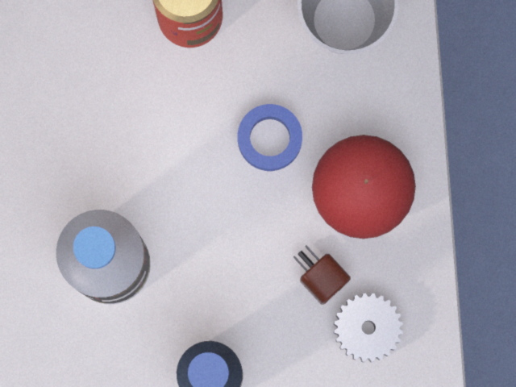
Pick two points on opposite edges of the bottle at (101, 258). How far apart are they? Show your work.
Real span: about 6.3 cm
Endpoints: (73, 287), (134, 226)
Span in pixels = sqrt((134 - 73)^2 + (287 - 226)^2) = 86 px
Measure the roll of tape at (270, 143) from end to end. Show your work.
Real span: about 5.3 cm
Endpoints: (270, 104), (270, 170)
Span in pixels = 170 - 104 = 66 px
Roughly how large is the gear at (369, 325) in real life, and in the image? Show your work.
Real span: about 4.9 cm
Endpoints: (345, 350), (389, 306)
Span in pixels = sqrt((389 - 345)^2 + (350 - 306)^2) = 62 px
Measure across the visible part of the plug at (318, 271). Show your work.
Real span: about 3.1 cm
Endpoints: (304, 285), (333, 258)
Span in pixels = sqrt((333 - 304)^2 + (285 - 258)^2) = 40 px
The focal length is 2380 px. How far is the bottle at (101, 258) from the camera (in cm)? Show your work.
Distance from the camera = focal length * real span / span in pixels = 2380 * 6.3 / 86 = 174.3 cm
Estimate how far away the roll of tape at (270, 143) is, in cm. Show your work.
Distance from the camera = focal length * real span / span in pixels = 2380 * 5.3 / 66 = 191.1 cm
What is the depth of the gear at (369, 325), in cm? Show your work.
Distance from the camera = focal length * real span / span in pixels = 2380 * 4.9 / 62 = 188.1 cm
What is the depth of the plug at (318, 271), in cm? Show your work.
Distance from the camera = focal length * real span / span in pixels = 2380 * 3.1 / 40 = 184.4 cm
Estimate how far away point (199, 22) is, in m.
1.809
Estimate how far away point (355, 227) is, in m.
1.856
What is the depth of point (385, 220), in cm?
185.3
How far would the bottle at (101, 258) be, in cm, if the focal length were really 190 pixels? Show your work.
Distance from the camera = focal length * real span / span in pixels = 190 * 6.3 / 86 = 13.9 cm
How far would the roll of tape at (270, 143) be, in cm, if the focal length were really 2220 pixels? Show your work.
Distance from the camera = focal length * real span / span in pixels = 2220 * 5.3 / 66 = 178.3 cm
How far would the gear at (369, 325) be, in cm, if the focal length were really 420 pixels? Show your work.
Distance from the camera = focal length * real span / span in pixels = 420 * 4.9 / 62 = 33.2 cm
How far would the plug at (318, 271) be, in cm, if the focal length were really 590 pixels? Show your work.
Distance from the camera = focal length * real span / span in pixels = 590 * 3.1 / 40 = 45.7 cm
